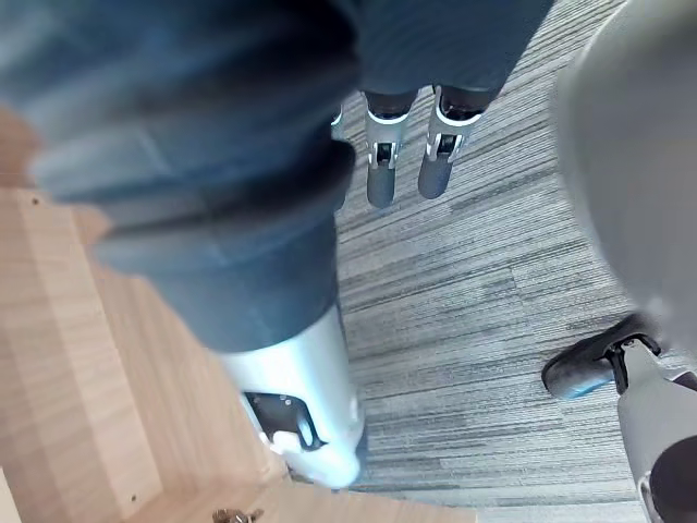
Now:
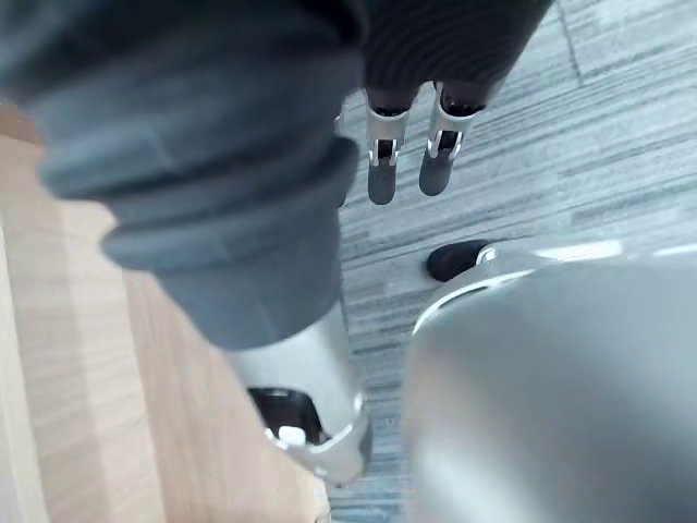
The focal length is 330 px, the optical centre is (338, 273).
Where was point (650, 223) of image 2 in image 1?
[512, 204]
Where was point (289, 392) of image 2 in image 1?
moved
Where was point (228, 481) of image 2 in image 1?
[202, 452]
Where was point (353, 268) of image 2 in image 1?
hidden
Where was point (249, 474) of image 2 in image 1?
[216, 446]
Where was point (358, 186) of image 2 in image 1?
hidden
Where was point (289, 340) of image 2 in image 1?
moved
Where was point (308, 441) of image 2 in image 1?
on the gripper
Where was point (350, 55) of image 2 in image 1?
on the gripper
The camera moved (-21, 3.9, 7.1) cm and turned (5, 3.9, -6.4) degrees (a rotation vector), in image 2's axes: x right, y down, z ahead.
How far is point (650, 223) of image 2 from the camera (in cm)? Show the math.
Match in image 1: (512, 204)
Lens distortion: small
With the camera's turn undone = (512, 204) rotated by (-5, -3.9, 6.4) degrees = (487, 253)
Shift in x = 487 - 650 = -163 px
Pixels from centre = 487 - 338 = 149 px
Depth = (focal length * move right - pixels from centre * move ahead) / shift = (330 * (-21) - 149 * 7.1) / (-163) = (-6930 - 1057.9) / (-163) = -7987.9 / (-163) = 49.0 cm
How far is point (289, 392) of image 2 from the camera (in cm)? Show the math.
Match in image 1: it moved, so can't triangulate
Depth ~ 6.9 cm
